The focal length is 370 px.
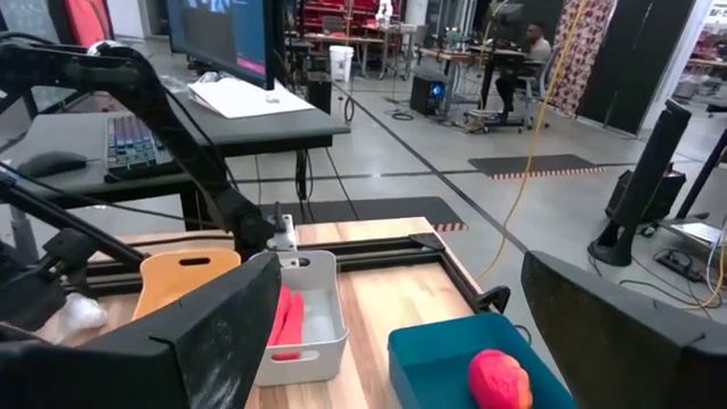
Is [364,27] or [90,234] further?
[364,27]

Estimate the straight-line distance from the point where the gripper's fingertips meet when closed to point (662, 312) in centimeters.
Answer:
6.0

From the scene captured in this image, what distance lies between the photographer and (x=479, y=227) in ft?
8.920

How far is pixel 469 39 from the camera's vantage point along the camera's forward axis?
16.225 ft

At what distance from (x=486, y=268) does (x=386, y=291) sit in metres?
1.750

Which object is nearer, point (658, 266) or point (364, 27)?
point (658, 266)

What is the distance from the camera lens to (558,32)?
579.8 cm

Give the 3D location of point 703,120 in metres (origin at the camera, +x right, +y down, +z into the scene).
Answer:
(4.758, -1.230, 5.228)

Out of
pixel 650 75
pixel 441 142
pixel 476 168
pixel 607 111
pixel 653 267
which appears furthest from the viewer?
pixel 607 111

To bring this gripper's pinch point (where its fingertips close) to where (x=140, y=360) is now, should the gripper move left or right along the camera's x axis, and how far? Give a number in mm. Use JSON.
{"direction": "left", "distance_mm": 42}

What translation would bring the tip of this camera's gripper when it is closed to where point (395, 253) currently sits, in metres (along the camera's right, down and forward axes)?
(0.043, 0.076, 0.644)

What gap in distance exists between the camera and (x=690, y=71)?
522.9 cm

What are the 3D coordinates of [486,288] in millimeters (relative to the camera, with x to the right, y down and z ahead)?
(665, 458, 2101)

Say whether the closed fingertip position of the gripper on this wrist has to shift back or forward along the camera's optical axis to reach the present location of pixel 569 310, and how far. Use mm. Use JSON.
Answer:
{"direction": "back", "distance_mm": 24}

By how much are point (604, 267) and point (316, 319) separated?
8.009ft

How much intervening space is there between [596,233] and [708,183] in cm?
170.8

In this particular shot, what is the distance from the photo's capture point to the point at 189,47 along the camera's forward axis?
1196 mm

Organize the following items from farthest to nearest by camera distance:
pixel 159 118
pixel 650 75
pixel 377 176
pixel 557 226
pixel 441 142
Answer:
1. pixel 650 75
2. pixel 441 142
3. pixel 377 176
4. pixel 557 226
5. pixel 159 118

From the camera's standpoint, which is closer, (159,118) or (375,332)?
(159,118)

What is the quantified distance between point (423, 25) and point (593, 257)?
4.031 metres

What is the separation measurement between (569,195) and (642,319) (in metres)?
3.775

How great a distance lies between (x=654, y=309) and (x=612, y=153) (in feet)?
18.061

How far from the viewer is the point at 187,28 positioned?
1167 millimetres

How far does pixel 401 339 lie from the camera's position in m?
0.509

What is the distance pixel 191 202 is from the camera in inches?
35.34

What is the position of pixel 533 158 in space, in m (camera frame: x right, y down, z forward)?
(1.868, -0.556, 4.217)

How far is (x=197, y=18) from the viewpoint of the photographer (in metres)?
1.098
